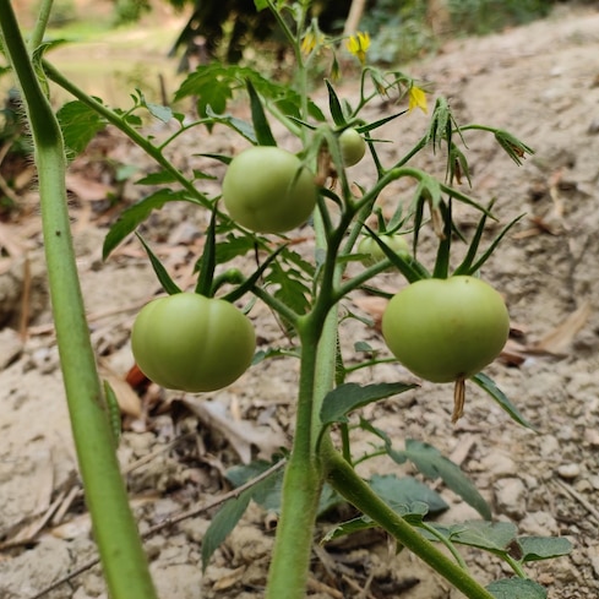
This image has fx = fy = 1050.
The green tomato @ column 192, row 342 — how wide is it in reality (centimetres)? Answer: 4.9 cm
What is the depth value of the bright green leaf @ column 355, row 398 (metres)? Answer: 0.410 m
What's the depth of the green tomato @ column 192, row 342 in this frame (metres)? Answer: 0.412 m
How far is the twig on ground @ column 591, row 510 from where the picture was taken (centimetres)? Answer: 60.1 cm
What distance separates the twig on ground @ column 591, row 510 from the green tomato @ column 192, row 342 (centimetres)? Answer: 30.2 cm
